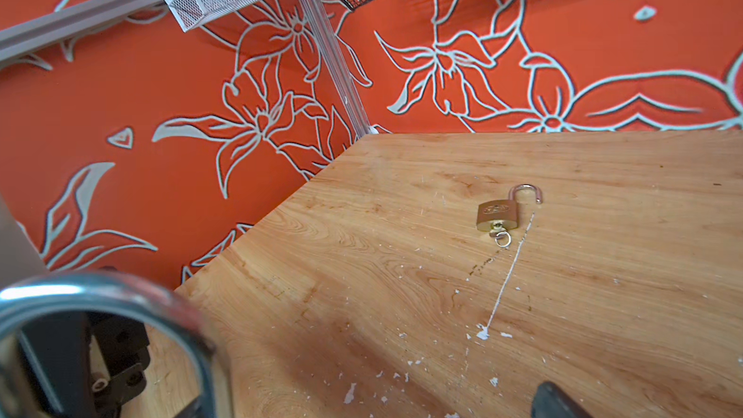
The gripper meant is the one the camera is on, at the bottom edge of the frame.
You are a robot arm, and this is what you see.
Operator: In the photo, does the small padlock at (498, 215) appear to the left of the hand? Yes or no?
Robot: no
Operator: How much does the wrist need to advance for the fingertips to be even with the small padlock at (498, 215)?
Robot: 29.4 cm
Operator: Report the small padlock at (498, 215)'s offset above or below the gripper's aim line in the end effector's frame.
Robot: down: 8.9 cm
